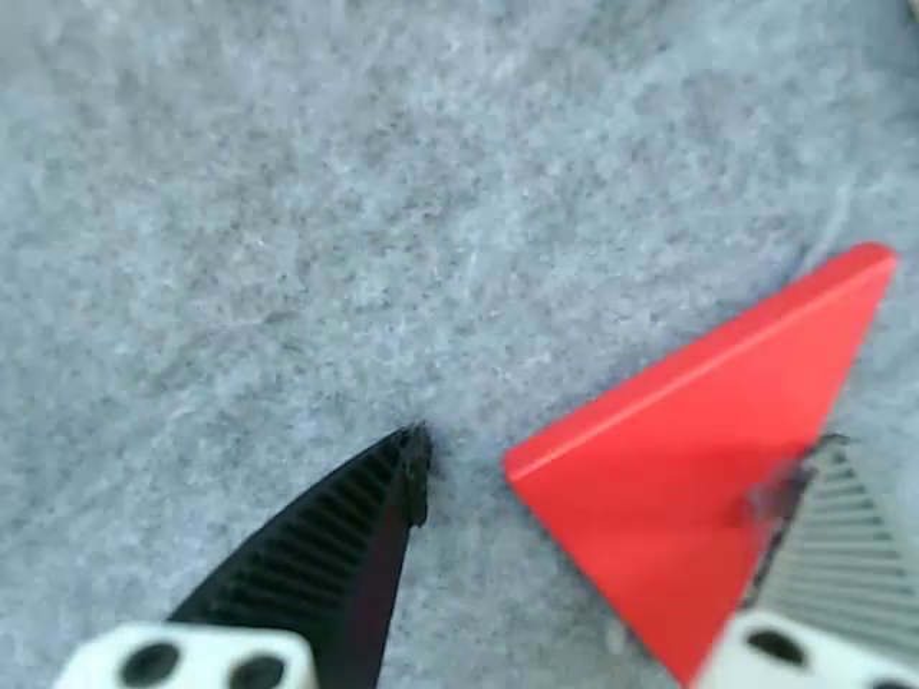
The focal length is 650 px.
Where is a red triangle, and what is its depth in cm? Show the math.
Pixel: (639, 481)
Endpoints: (587, 576), (857, 346)
Size in the image = sqrt((857 - 587)^2 + (576 - 346)^2) = 355 px
True size: about 5.9 cm
Depth = focal length * true size / size in the image = 650 * 5.9 / 355 = 10.8 cm
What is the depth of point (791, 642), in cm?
7.2
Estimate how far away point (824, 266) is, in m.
0.10
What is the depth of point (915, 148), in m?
0.09
